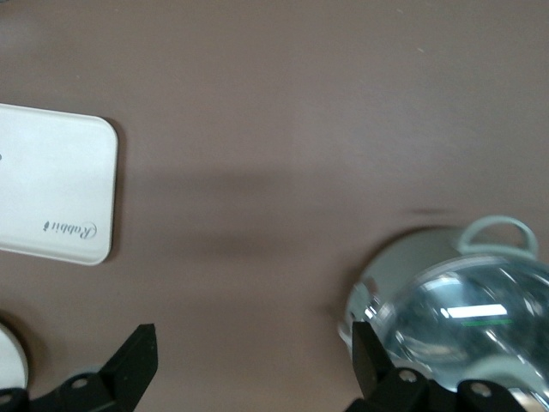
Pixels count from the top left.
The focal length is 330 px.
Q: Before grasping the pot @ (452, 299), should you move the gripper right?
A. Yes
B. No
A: A
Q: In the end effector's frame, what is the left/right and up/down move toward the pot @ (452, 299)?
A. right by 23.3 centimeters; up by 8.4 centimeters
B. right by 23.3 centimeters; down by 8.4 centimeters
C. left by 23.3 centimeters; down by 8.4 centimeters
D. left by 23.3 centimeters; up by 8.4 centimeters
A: B
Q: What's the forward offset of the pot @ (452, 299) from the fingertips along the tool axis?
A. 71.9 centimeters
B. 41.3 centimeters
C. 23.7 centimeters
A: C
